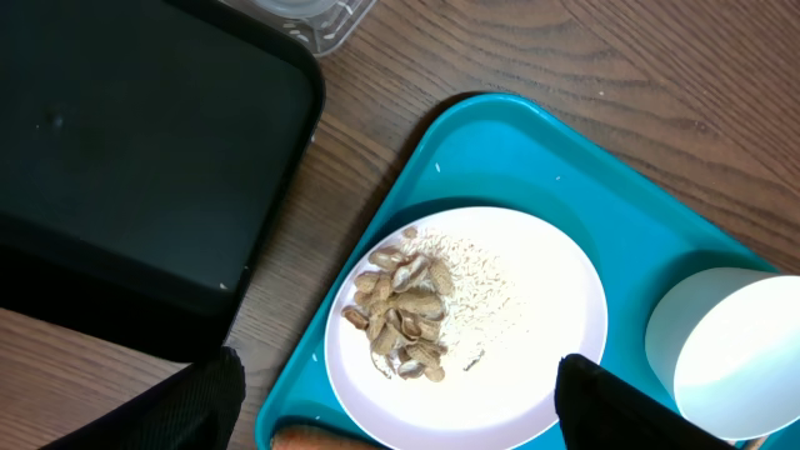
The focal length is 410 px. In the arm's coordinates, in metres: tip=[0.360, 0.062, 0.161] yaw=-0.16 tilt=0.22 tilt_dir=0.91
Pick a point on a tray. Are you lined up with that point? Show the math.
Tray: pixel (501, 156)
Spot straight below the gripper: (372, 217)
Error right in the picture: about 0.082 m
Error up in the picture: about 0.034 m
Picture right, in the arm's axes = (cos(yaw), sin(yaw)) = (cos(-0.16), sin(-0.16)) = (0.987, -0.159)
Picture up, in the arm's axes = (-sin(yaw), cos(yaw)) = (0.159, 0.987)
Move = error right * picture right + error up * picture up = 0.082 * (0.987, -0.159) + 0.034 * (0.159, 0.987) = (0.086, 0.021) m
New position = tip + move = (0.360, 0.062) + (0.086, 0.021) = (0.446, 0.083) m
Length of the move = sqrt(0.086^2 + 0.021^2) = 0.089 m
Lined up (within 0.02 m)? 0.089 >= 0.02, so no
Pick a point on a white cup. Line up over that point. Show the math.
White cup: pixel (723, 326)
Spot straight below the gripper: (372, 217)
Error right in the picture: about 0.259 m
Error up in the picture: about -0.090 m
Picture right, in the arm's axes = (cos(yaw), sin(yaw)) = (cos(-0.16), sin(-0.16)) = (0.987, -0.159)
Picture up, in the arm's axes = (-sin(yaw), cos(yaw)) = (0.159, 0.987)
Move = error right * picture right + error up * picture up = 0.259 * (0.987, -0.159) + (-0.090) * (0.159, 0.987) = (0.241, -0.130) m
New position = tip + move = (0.360, 0.062) + (0.241, -0.130) = (0.601, -0.068) m
Length of the move = sqrt(0.241^2 + (-0.130)^2) = 0.274 m
Already lined up (within 0.02 m)? 0.274 >= 0.02, so no
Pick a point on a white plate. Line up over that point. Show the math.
White plate: pixel (495, 414)
Spot straight below the gripper: (372, 217)
Error right in the picture: about 0.089 m
Error up in the picture: about -0.153 m
Picture right, in the arm's axes = (cos(yaw), sin(yaw)) = (cos(-0.16), sin(-0.16)) = (0.987, -0.159)
Picture up, in the arm's axes = (-sin(yaw), cos(yaw)) = (0.159, 0.987)
Move = error right * picture right + error up * picture up = 0.089 * (0.987, -0.159) + (-0.153) * (0.159, 0.987) = (0.064, -0.165) m
New position = tip + move = (0.360, 0.062) + (0.064, -0.165) = (0.424, -0.103) m
Length of the move = sqrt(0.064^2 + (-0.165)^2) = 0.177 m
Already lined up (within 0.02 m)? 0.177 >= 0.02, so no
